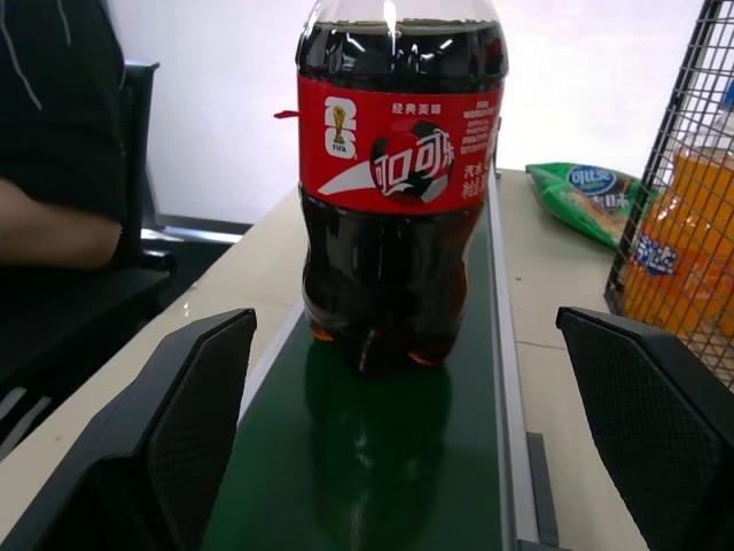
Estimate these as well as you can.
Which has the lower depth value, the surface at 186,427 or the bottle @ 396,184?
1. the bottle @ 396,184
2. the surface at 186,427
2.
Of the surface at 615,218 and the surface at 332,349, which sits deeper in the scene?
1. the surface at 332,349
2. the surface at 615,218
2.
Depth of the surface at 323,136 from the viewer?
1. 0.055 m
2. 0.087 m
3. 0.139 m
3.
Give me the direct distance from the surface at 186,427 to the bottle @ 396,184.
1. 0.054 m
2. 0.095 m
2.
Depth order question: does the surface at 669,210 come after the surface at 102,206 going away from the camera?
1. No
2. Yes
1.
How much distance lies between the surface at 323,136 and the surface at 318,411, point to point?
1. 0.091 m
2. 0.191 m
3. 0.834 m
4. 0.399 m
1.
